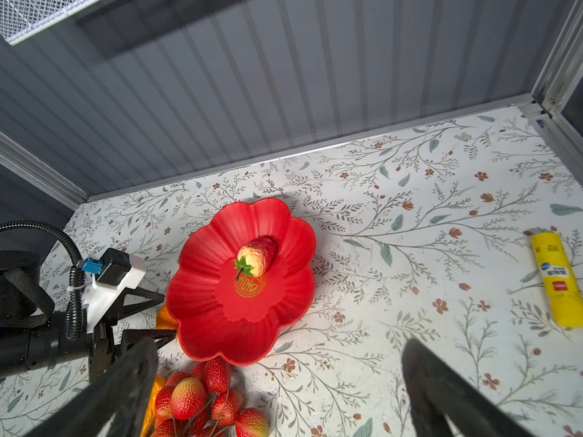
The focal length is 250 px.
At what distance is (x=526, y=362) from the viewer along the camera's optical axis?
0.273 meters

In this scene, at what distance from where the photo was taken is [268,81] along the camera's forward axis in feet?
1.542

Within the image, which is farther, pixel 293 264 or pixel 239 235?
pixel 239 235

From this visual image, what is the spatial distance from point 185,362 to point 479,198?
0.505 metres

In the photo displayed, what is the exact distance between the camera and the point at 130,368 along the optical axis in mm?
77

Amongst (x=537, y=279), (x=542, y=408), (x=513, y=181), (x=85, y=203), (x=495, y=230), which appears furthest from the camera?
(x=85, y=203)

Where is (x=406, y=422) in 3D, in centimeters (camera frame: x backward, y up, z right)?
(-27.5, -20.6, 12.3)

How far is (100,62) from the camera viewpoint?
446mm

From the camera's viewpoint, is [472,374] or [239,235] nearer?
[472,374]

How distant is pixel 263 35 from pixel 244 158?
0.908 ft

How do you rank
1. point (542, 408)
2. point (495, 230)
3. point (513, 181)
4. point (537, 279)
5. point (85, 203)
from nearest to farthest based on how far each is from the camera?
point (542, 408)
point (537, 279)
point (495, 230)
point (513, 181)
point (85, 203)

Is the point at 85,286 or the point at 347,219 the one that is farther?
the point at 347,219

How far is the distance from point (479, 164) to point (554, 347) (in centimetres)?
24.9

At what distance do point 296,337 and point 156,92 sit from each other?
51.6 centimetres

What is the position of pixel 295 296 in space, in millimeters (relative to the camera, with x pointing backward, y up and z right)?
(-362, -107, 4)

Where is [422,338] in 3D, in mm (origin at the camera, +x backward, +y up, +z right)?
(-309, -137, 158)

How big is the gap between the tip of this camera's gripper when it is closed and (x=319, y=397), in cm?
26.7

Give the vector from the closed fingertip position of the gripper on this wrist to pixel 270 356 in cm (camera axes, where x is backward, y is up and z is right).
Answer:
(-25.3, -13.3, -2.5)

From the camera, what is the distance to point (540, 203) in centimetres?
35.0

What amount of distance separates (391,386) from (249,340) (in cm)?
18.5

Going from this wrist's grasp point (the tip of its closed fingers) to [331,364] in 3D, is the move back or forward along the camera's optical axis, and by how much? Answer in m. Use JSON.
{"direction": "forward", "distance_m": 0.227}

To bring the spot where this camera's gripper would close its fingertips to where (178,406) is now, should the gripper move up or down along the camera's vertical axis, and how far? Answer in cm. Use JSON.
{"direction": "down", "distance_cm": 14.6}

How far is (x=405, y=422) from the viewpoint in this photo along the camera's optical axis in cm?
27.4

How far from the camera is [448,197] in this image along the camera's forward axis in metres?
0.394

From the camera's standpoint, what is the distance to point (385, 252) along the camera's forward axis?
0.377m

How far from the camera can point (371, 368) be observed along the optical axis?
309mm

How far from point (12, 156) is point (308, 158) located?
0.778 metres
